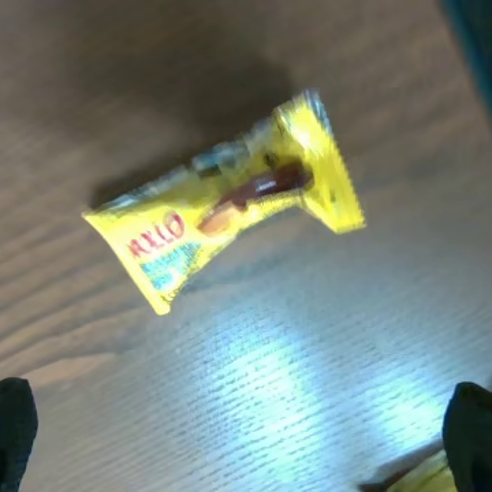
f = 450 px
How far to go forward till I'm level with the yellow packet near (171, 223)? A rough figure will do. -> Approximately 9 cm
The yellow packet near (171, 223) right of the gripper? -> No
